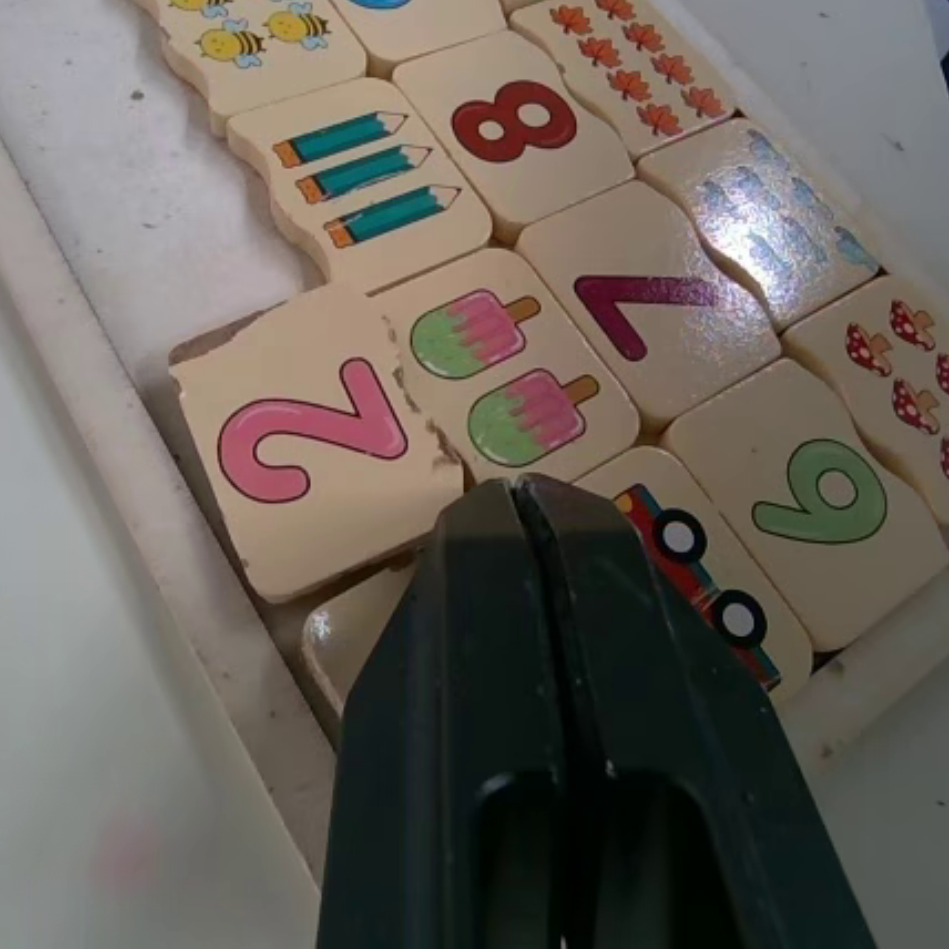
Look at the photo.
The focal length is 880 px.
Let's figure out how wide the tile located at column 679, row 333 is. 1.4 inches, roughly.
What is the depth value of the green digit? Depth: 4.6 inches.
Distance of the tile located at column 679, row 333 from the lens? I'd estimate 5.0 inches.
